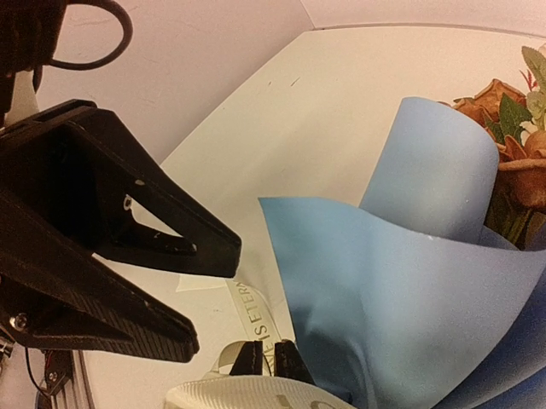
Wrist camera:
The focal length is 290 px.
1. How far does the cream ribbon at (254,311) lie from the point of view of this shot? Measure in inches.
The depth is 8.7 inches.
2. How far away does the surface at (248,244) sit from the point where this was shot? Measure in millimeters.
The depth is 285 millimeters.
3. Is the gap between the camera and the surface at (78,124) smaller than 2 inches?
no
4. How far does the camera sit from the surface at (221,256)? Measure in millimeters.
Close to 97 millimeters.
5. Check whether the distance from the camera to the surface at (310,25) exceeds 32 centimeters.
yes
